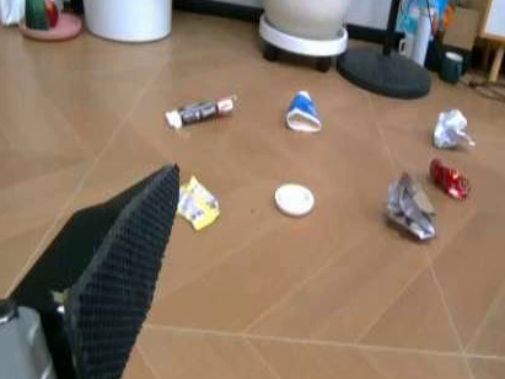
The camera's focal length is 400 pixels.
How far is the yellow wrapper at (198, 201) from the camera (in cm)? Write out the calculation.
Actual size ≈ 7.6 cm
Edge pixels: (184, 216), (208, 192)
Size in the image = √((208 - 184)² + (216 - 192)²) = 34 px
Distance = focal length · actual size / size in the image = 400 · 7.6 / 34 = 89.4 cm
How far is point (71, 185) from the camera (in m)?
0.899
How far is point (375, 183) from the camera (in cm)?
110.7
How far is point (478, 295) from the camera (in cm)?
84.2
